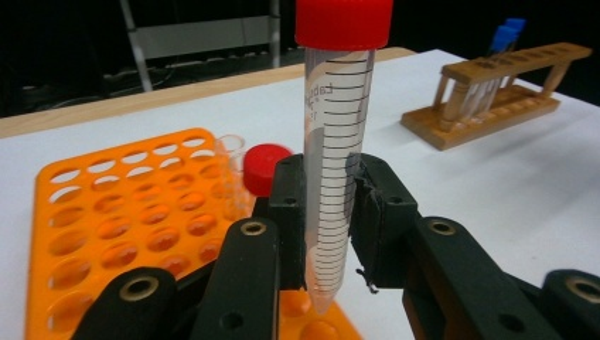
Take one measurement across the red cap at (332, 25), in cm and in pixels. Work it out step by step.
True size ≈ 2.0 cm
Edge pixels: (296, 25), (389, 25)
Size in the image = 389 - 296 = 93 px
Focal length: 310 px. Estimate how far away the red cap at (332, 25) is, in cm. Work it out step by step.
Distance = focal length * true size / size in the image = 310 * 2.0 / 93 = 6.7 cm
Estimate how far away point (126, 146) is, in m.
0.238
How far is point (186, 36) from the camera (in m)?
1.586
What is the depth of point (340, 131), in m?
0.073
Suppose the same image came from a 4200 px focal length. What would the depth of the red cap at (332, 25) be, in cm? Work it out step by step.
Distance = focal length * true size / size in the image = 4200 * 2.0 / 93 = 90.3 cm
